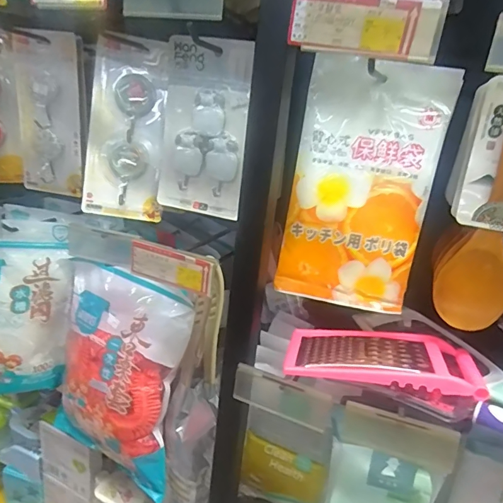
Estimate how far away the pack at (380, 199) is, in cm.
46.3
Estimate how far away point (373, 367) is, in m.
0.46
